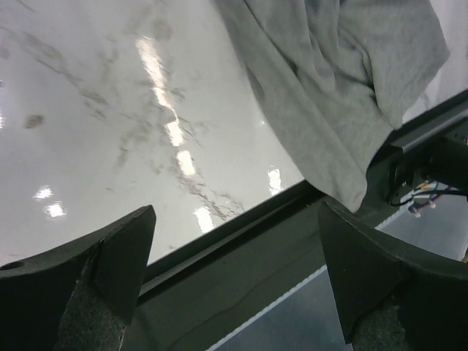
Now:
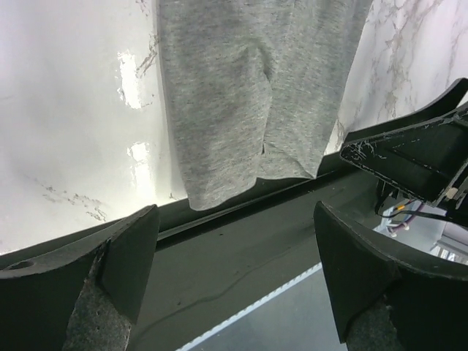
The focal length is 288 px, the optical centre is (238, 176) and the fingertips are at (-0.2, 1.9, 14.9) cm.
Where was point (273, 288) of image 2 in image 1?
[287, 289]
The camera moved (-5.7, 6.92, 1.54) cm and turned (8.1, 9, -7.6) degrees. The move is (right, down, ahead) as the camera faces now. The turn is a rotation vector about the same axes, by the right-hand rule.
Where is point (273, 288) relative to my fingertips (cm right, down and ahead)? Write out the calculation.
Same point in image 1: (287, 289)
Lens distortion: small
Without the rotation = (287, 289) rotated by (-8.1, -9, 7.6) degrees = (224, 340)
Disparity in y = 340 - 288 = 52 px
Pixels from centre = 340 - 176 = 164 px
Depth = (focal length · move down - pixels from centre · move ahead) / disparity = (288 · 6.92 - 164 · 1.54) / 52 = (1992.96 - 252.56) / 52 = 1740.4 / 52 = 33.5 cm
Right of the camera = (x - centre x) · depth / focal length = (273 - 238) · 33.5 / 288 = 4.1 cm
Down from the camera = (y - centre y) · depth / focal length = (288 - 176) · 33.5 / 288 = 13.0 cm
From the fingertips = (right, down, depth) - fingertips = (4.1, 13.0, 33.5) - (-0.2, 1.9, 14.9) = (4.3, 11.1, 18.6) cm
Between the fingers? no
